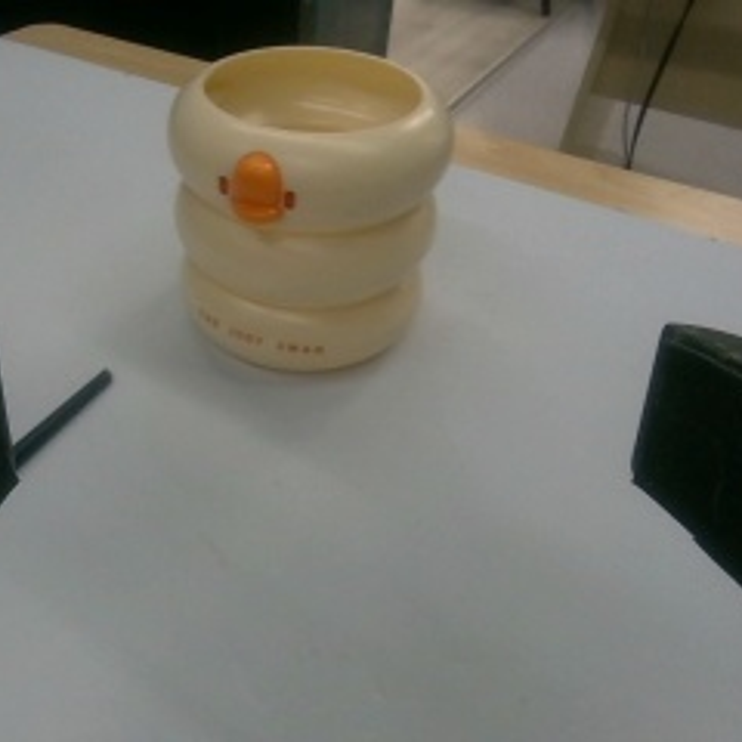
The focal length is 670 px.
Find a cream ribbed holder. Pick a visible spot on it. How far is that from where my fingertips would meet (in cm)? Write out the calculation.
Where the fingertips would meet: pixel (327, 409), depth ≈ 11.2 cm
Cream ribbed holder: pixel (316, 242), depth ≈ 23.0 cm
Forward = object depth − fingertip depth = 23.0 − 11.2 = 11.8 cm
Right of the fingertips ≈ 0.6 cm
Down from the fingertips ≈ -5.0 cm
Straight-line distance = √(forward² + right² + down²) = √(11.8² + 0.6² + (-5.0)²) = 12.8 cm
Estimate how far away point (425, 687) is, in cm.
18.6
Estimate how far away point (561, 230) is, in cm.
36.1
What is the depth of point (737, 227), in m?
0.404
